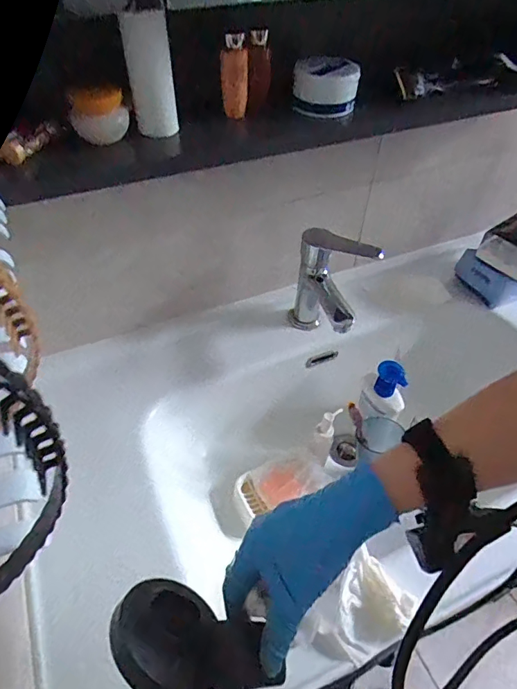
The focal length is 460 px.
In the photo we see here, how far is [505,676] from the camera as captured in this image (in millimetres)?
1092

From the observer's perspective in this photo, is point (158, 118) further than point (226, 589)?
Yes

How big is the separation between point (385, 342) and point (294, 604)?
20.34 inches

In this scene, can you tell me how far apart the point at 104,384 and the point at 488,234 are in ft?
2.059

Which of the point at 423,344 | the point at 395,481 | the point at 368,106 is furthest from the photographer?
the point at 423,344

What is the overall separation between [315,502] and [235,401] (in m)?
0.403

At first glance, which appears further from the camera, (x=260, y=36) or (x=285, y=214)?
(x=285, y=214)

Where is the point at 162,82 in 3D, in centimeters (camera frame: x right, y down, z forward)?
(-9.0, -24.4, 43.3)

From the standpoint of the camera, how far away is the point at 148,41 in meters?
0.405

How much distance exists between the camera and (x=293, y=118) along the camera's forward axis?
49.5 cm

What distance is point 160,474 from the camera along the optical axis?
0.664 metres

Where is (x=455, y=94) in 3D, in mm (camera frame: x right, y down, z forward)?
(227, -288, 535)

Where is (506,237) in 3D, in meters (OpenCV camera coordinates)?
(0.378, -0.163, 0.709)

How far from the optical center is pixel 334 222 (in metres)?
0.744

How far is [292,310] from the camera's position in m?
0.761

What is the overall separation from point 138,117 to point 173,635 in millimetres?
441

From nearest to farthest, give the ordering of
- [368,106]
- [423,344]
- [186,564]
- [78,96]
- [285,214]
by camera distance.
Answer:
[78,96] → [368,106] → [186,564] → [285,214] → [423,344]

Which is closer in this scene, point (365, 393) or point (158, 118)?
point (158, 118)

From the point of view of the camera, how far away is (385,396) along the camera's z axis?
696 millimetres

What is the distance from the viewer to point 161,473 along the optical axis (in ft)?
2.182

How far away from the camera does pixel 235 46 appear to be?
43.7cm

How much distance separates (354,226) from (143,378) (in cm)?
41.9

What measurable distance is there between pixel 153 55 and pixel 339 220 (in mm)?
401
